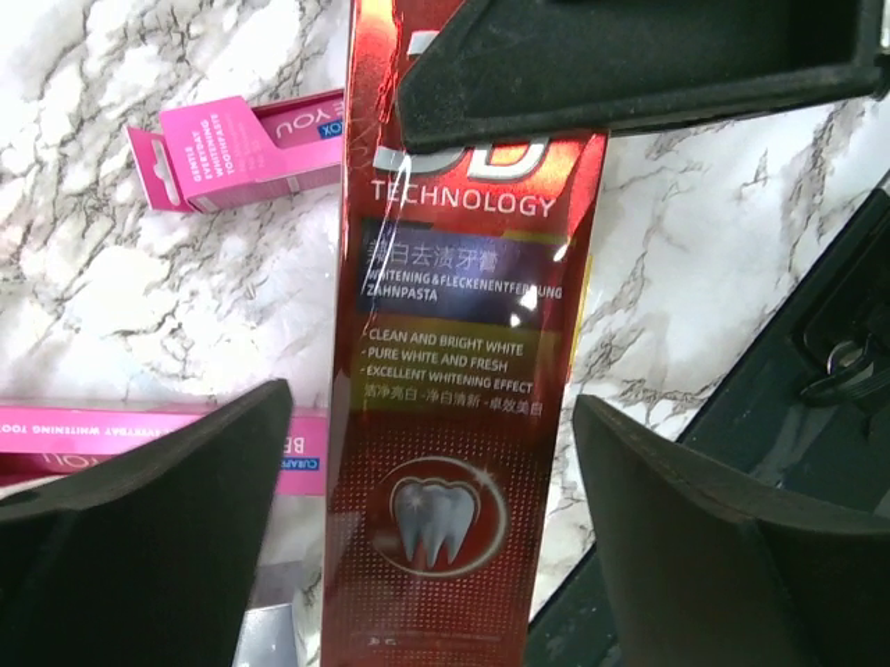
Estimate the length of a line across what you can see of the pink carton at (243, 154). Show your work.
Physical size ≈ 4.4 cm
Edge pixels: (232, 97), (253, 202)
Size in the image = sqrt((253 - 232)^2 + (202 - 97)^2) = 107 px
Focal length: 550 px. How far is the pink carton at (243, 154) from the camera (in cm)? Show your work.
Distance = focal length * physical size / size in the image = 550 * 4.4 / 107 = 22.6 cm
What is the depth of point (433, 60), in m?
0.10
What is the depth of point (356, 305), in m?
0.11
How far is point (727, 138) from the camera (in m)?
0.30
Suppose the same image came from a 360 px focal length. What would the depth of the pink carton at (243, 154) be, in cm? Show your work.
Distance = focal length * physical size / size in the image = 360 * 4.4 / 107 = 14.8 cm
